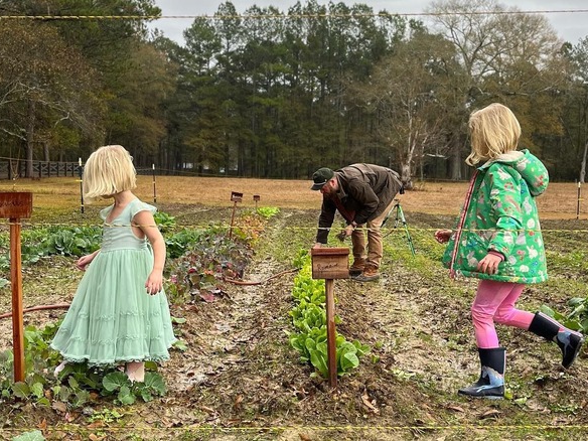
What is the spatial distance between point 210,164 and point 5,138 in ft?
42.3

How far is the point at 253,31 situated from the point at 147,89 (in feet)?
40.5

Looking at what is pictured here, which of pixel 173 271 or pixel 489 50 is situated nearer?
pixel 173 271

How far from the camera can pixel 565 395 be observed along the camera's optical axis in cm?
402

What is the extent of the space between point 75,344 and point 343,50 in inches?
1808

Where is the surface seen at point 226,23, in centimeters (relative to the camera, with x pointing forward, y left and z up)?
(5400, 614, 1780)

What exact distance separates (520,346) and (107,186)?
12.2 feet

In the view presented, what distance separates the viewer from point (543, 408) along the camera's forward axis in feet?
12.7

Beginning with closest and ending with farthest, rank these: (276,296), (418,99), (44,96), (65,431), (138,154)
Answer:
(65,431) → (276,296) → (44,96) → (418,99) → (138,154)

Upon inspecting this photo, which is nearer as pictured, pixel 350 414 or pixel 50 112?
pixel 350 414

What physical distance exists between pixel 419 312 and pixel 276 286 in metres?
1.99

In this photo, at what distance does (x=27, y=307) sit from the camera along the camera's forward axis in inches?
245

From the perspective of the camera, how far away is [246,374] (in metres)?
4.33

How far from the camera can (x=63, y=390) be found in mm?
3634

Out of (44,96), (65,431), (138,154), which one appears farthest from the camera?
(138,154)

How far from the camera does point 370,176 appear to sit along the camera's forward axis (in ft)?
26.5

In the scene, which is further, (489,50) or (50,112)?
(489,50)

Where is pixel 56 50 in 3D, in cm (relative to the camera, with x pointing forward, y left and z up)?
(2869, 1133, 811)

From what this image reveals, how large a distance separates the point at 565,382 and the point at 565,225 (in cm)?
1556

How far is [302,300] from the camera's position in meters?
5.68

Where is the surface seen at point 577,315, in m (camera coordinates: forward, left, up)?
(5.60, -2.69, -0.90)

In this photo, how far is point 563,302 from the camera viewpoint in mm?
6938

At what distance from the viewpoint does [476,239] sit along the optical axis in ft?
12.5
